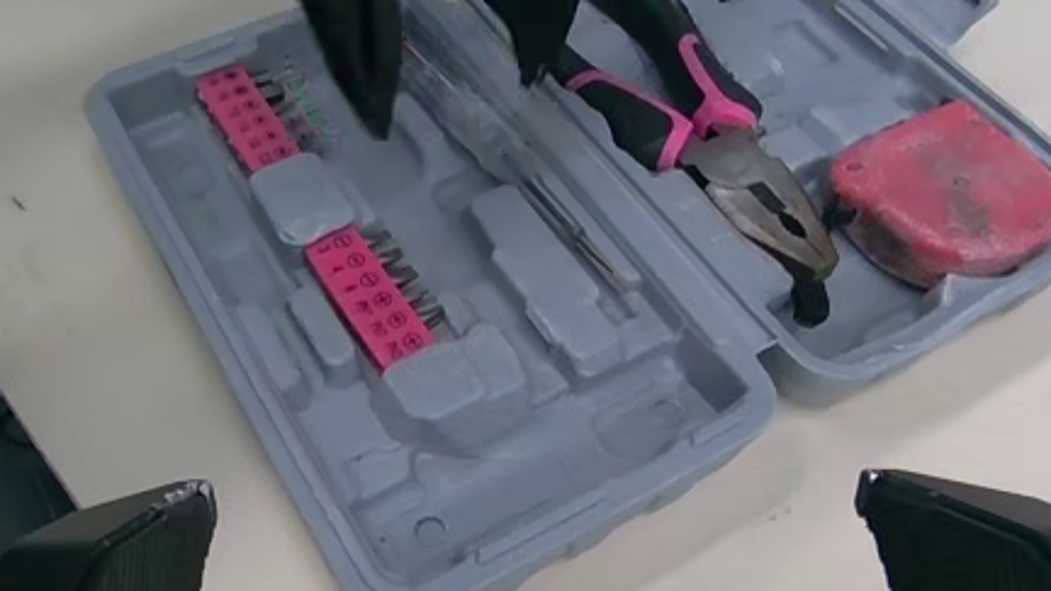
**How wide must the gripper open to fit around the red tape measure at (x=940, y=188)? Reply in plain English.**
The red tape measure at (x=940, y=188) has a width of 6.1 cm.

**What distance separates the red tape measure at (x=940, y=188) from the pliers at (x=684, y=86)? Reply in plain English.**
A straight line from the red tape measure at (x=940, y=188) to the pliers at (x=684, y=86) would be 8.3 cm long.

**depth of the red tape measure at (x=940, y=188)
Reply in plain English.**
The z-distance from the camera to the red tape measure at (x=940, y=188) is 27.6 cm.

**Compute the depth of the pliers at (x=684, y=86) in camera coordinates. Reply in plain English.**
From where the picture was taken, the pliers at (x=684, y=86) is about 30.4 cm away.

